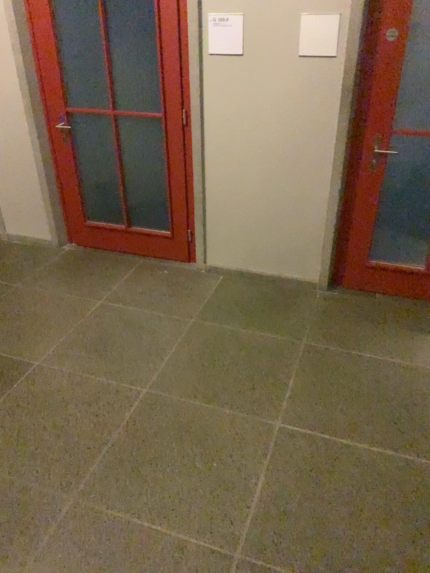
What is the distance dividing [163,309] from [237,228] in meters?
0.79

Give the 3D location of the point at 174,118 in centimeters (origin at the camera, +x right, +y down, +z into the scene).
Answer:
(-26, -108, 319)

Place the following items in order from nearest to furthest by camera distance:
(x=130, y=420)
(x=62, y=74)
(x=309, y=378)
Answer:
1. (x=130, y=420)
2. (x=309, y=378)
3. (x=62, y=74)

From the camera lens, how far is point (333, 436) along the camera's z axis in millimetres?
2258

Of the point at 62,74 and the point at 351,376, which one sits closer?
the point at 351,376

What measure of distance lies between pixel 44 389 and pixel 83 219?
1.88 meters

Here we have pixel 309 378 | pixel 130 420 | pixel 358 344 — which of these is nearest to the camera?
pixel 130 420

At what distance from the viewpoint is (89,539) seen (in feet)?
6.07

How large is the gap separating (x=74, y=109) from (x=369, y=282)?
2.53 metres

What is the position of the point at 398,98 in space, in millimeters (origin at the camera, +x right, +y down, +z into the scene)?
(1055, -1040, 2727)

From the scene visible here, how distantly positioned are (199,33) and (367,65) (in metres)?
1.00

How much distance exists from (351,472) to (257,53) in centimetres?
231

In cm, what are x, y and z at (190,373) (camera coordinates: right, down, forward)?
(-13, 52, 266)

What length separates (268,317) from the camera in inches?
122

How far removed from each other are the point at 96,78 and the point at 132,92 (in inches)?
21.3

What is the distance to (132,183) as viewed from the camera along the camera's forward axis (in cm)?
360

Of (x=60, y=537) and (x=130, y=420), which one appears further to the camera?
(x=130, y=420)

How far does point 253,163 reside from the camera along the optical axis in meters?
3.14

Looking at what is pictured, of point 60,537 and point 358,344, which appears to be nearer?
point 60,537

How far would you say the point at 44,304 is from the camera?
129 inches

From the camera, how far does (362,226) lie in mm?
3178

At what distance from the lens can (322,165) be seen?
9.85ft

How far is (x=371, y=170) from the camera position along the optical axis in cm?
298
